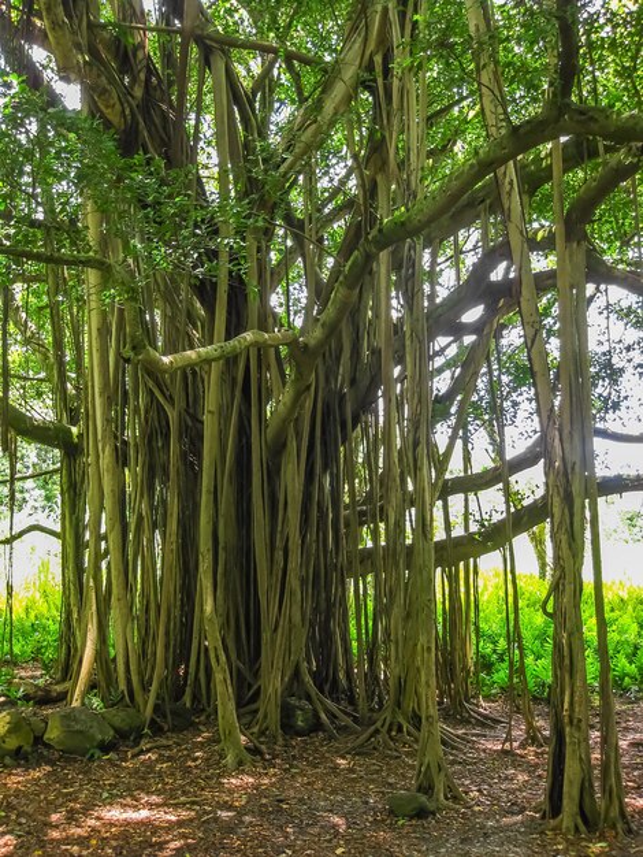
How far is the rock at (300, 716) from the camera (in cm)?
414.8
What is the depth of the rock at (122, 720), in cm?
401.6
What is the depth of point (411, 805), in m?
2.953
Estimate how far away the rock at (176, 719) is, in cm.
417.2
